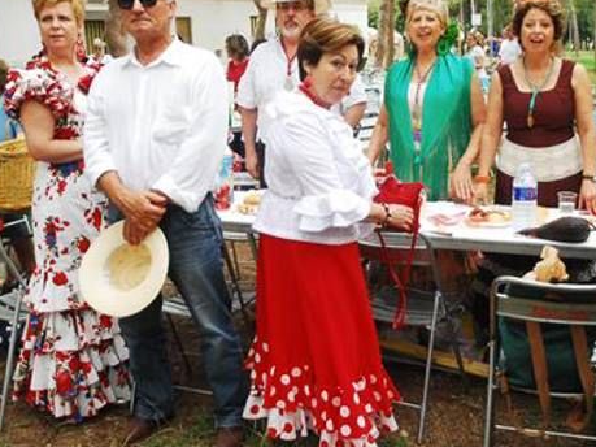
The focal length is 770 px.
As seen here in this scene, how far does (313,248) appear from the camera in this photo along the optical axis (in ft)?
9.13

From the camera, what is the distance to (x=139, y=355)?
3332 millimetres

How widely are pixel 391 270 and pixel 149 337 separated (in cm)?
108

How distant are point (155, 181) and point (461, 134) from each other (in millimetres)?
1929

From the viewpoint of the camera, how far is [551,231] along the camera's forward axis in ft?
10.5

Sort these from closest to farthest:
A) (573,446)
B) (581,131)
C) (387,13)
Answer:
1. (573,446)
2. (581,131)
3. (387,13)

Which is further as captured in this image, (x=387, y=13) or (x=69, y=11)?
(x=387, y=13)

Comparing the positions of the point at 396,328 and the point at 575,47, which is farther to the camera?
the point at 575,47

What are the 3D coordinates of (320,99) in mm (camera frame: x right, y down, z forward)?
(79, -445, 2744)

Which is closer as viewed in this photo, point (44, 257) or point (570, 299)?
point (570, 299)

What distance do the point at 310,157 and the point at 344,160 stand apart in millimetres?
159

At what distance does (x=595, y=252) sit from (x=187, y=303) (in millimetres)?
1666

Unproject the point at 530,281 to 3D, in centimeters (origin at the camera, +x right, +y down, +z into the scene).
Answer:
(83, 21, 272)

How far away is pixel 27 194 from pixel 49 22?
116 centimetres

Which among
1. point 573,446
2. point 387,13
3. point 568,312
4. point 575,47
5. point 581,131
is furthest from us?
point 575,47

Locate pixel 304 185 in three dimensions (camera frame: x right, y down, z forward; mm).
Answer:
(23, -135, 2697)

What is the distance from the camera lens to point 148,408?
3.48 meters

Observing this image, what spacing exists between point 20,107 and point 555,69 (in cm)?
257

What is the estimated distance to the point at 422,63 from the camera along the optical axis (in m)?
4.12

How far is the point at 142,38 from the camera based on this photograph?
115 inches

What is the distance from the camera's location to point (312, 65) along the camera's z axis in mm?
2762

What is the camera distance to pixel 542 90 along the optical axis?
12.6ft

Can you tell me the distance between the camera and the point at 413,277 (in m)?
3.89
